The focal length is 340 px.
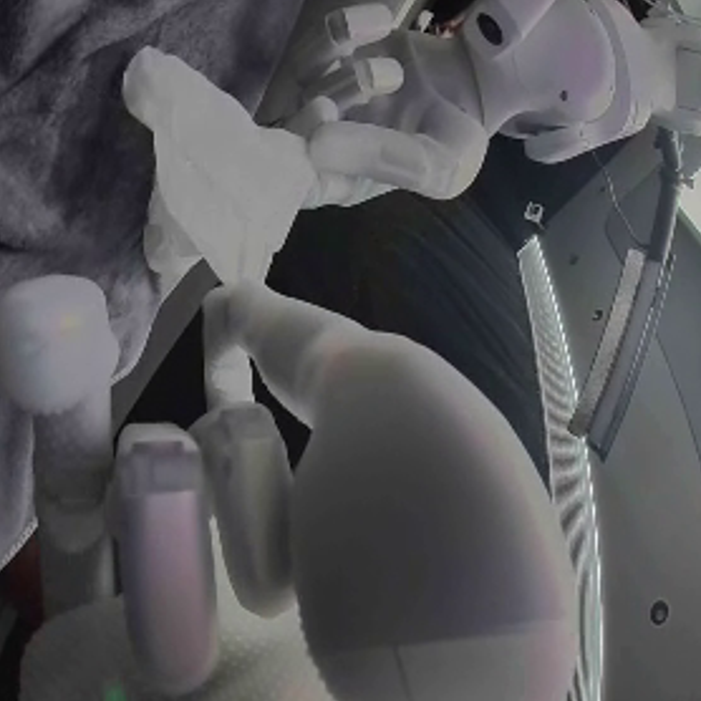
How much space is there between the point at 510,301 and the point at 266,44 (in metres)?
2.08

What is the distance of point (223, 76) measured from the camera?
0.16 metres

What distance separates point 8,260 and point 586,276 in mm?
2349

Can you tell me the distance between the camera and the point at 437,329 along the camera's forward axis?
137.7cm

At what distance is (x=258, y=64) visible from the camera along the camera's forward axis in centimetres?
18.8

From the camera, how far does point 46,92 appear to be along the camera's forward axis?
2.28 inches

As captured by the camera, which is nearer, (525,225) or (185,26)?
(185,26)

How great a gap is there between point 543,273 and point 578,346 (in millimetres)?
612

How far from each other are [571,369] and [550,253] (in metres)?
0.80

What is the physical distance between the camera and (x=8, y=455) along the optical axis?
110 mm

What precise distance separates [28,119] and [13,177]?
0.02 metres

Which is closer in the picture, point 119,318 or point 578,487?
point 119,318

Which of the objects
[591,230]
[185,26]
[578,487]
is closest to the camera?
[185,26]

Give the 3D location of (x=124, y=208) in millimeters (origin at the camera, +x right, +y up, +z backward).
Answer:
(-108, 59, -138)

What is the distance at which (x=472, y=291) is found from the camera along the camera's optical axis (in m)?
1.71

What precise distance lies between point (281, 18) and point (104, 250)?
0.509 ft

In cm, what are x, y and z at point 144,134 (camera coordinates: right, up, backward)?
(-8.9, 8.1, -12.5)

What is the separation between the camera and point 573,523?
1296mm

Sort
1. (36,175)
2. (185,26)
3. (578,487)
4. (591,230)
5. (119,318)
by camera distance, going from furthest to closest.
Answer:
(591,230)
(578,487)
(119,318)
(185,26)
(36,175)

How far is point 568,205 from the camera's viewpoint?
2.16 m

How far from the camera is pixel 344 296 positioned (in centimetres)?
111.7

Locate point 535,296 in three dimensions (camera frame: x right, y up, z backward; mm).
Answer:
(1255, 309, -2145)

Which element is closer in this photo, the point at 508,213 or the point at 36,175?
the point at 36,175
